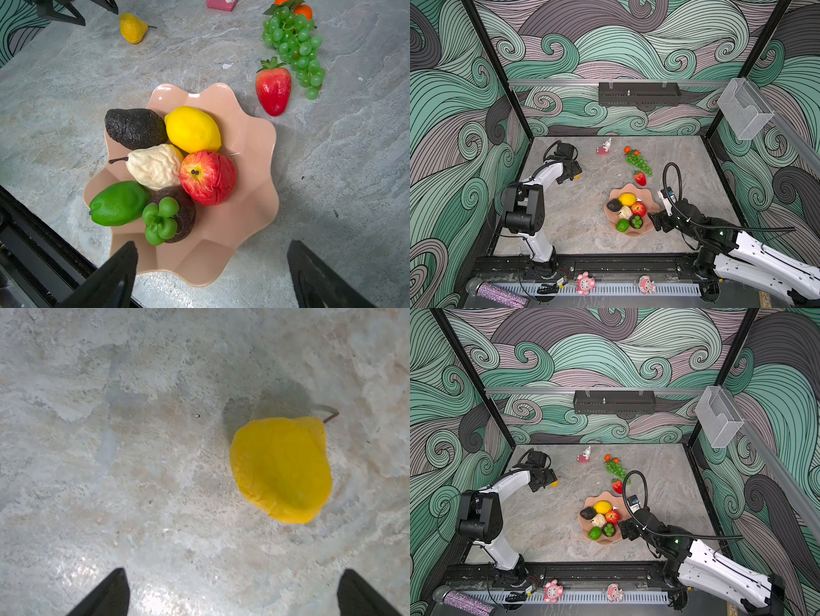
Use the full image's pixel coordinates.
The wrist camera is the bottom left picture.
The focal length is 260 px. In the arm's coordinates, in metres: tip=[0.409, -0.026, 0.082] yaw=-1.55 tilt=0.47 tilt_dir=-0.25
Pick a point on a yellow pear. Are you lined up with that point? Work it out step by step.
Yellow pear: pixel (280, 469)
Going straight down, the gripper lands at: (215, 515)
Offset right in the picture ~ 0.027 m
Offset up in the picture ~ 0.035 m
Picture right, in the arm's axes = (cos(yaw), sin(yaw)) = (cos(-1.55), sin(-1.55)) = (0.021, -1.000)
Picture up, in the arm's axes = (-sin(yaw), cos(yaw)) = (1.000, 0.021)
Move = offset right * picture right + offset up * picture up = 0.027 * (0.021, -1.000) + 0.035 * (1.000, 0.021) = (0.036, -0.026) m
Target = tip + move = (0.409, -0.026) + (0.036, -0.026) = (0.445, -0.052) m
Distance to move = sqrt(0.036**2 + (-0.026)**2) = 0.044 m
Lined up (within 0.02 m)? 0.044 >= 0.02, so no
